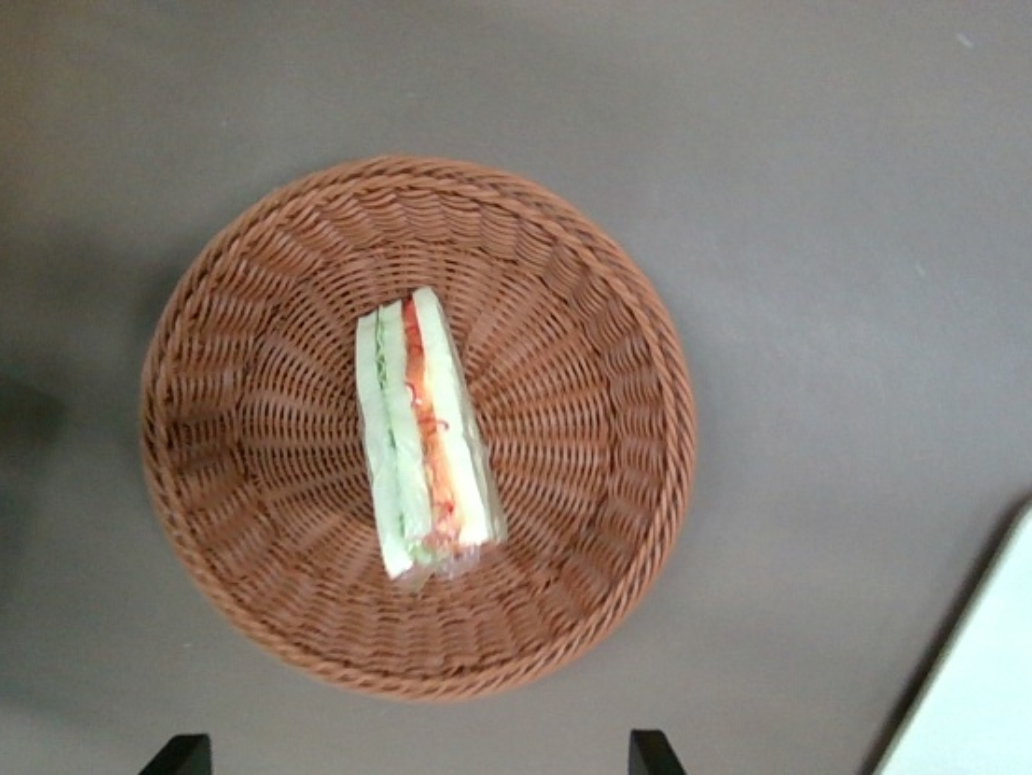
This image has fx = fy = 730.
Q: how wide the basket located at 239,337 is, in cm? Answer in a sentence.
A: The width across the basket located at 239,337 works out to 28.9 cm.
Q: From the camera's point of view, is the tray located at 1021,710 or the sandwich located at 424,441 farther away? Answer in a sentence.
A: Between the tray located at 1021,710 and the sandwich located at 424,441, the one that lies farther from the camera is the tray.
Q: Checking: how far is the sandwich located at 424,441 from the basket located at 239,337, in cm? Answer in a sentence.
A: The estimated distance from the basket located at 239,337 to the sandwich located at 424,441 is 14.1 cm.
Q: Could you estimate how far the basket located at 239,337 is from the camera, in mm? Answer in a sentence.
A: In camera coordinates, the basket located at 239,337 has a depth of 400 mm.
